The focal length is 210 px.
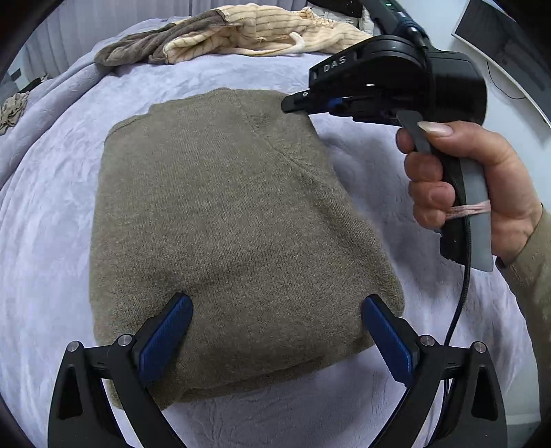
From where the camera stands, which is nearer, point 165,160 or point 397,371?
point 397,371

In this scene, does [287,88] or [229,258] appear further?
[287,88]

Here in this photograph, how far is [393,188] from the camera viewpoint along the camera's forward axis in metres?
0.200

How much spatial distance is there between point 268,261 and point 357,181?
0.140m

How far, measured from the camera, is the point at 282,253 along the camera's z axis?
0.115m

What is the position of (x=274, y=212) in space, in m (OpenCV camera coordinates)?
(-0.002, -0.013, 0.125)

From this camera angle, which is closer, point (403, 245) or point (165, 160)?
point (165, 160)

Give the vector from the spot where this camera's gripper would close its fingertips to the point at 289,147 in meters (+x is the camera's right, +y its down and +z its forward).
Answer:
(0.010, -0.101, 0.022)

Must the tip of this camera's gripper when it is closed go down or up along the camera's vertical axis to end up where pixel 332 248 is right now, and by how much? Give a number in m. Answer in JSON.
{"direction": "up", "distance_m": 0.027}

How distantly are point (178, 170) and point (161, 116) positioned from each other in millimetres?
95

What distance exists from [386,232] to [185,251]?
16.7cm

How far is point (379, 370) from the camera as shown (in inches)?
4.76

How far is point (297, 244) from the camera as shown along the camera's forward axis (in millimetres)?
118

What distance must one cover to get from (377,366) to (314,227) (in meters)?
0.115

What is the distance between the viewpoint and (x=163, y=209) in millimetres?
115

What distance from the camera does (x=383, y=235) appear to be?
0.577 feet

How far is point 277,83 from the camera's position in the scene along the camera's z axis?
251 mm

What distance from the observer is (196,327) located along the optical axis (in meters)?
0.094

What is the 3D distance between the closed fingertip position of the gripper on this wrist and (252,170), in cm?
8.0

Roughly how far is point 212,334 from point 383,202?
0.617ft

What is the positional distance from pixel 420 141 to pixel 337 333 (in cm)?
12.7

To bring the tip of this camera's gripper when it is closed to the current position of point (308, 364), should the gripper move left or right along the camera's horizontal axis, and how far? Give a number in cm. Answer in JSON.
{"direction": "right", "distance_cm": 1.9}

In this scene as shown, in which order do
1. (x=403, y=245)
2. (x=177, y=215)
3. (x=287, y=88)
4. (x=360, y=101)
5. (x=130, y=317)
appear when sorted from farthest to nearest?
(x=287, y=88) → (x=403, y=245) → (x=360, y=101) → (x=177, y=215) → (x=130, y=317)

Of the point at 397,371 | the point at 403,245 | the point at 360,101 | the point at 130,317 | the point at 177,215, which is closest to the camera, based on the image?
the point at 397,371

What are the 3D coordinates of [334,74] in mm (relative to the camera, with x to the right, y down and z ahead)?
(38, -105, 107)

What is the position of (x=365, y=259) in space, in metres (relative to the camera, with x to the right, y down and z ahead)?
(0.052, 0.014, 0.118)

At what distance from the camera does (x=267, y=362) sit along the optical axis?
96 millimetres
